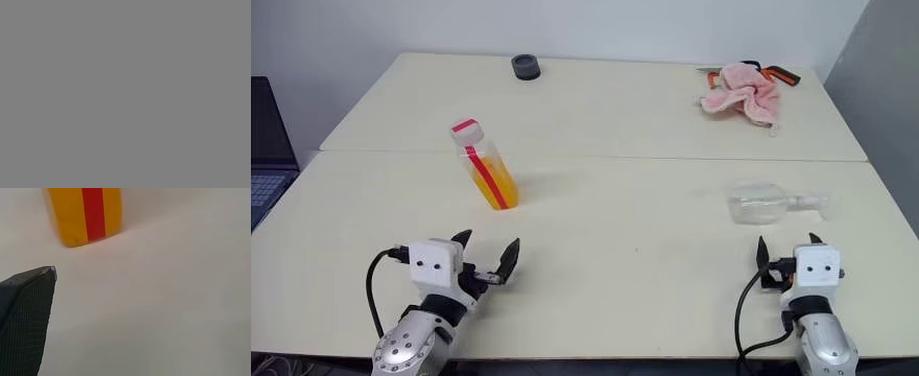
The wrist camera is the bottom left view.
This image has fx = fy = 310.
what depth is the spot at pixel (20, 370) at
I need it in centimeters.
7.4 cm
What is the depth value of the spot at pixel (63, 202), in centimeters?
17.8 cm
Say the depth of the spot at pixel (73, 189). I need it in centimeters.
17.4 cm
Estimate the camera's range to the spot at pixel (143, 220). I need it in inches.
8.7 in
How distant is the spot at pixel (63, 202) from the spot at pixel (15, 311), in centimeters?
11.9 cm
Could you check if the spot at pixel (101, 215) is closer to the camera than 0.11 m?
No
